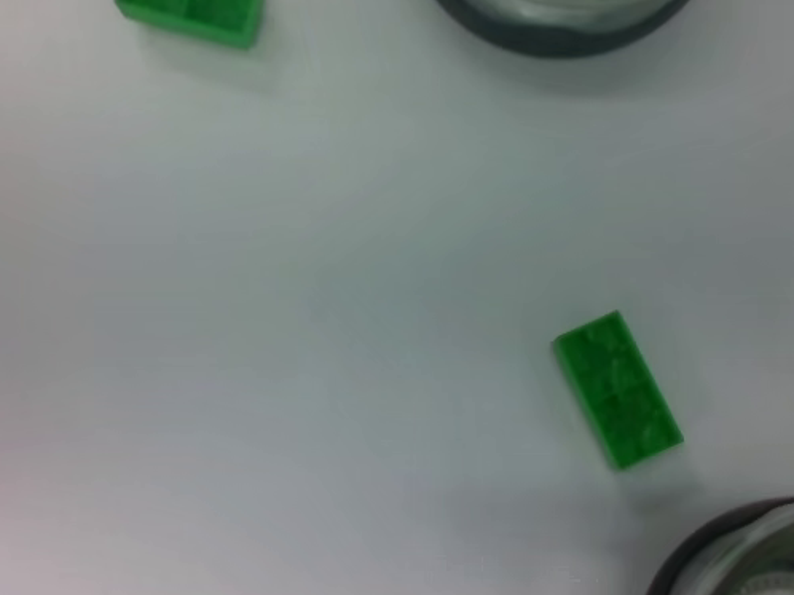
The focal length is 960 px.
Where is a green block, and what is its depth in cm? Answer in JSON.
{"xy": [608, 372], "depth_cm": 21.3}
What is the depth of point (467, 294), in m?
0.22
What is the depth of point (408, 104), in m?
0.23
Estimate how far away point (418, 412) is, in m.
0.22
